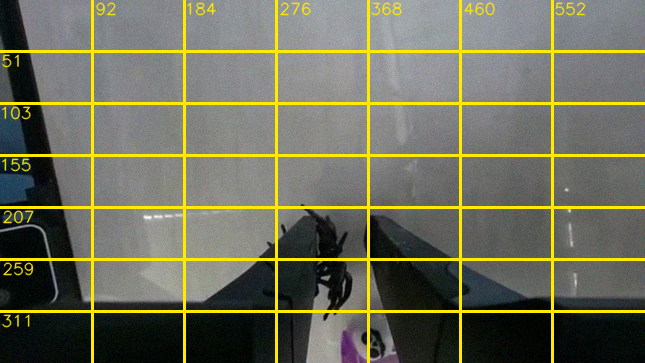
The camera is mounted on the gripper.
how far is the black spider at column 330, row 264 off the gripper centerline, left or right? Left by 8 millimeters.
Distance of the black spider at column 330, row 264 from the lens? Approximately 103 millimeters.
